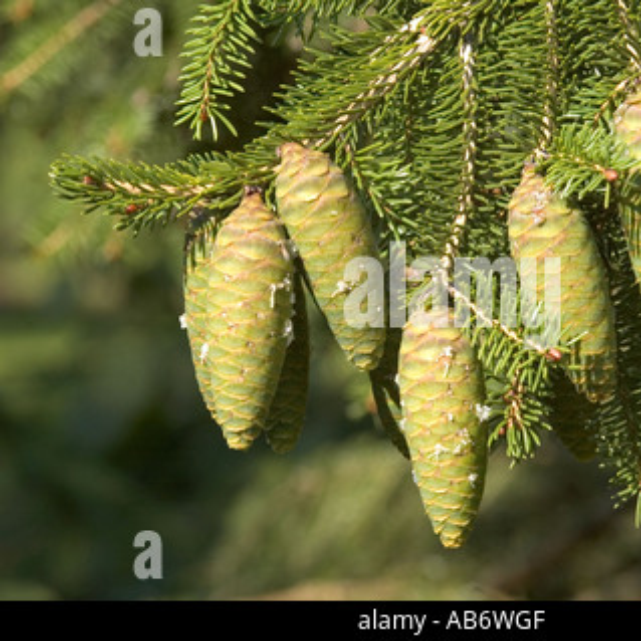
Report the longest visible dimension of the green cone at [248, 318]. Use cm. A rough figure will do.
Around 9 cm long.

To grasp the green cone at [248, 318], what opening width is needed in cm? A rough figure will do.
About 3 cm across.

Work out how far the green cone at [248, 318] is from the camera's viewpoint. Use cm. A rough figure will do.
The depth is 58 cm.

